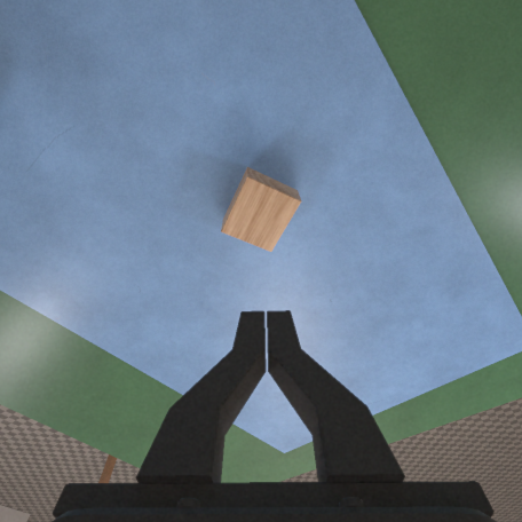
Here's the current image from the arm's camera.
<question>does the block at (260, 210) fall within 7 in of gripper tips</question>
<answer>Yes.</answer>
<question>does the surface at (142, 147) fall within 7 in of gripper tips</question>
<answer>Yes.</answer>
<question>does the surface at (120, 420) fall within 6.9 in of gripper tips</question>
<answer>No.</answer>
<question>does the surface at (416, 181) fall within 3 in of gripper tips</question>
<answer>No.</answer>
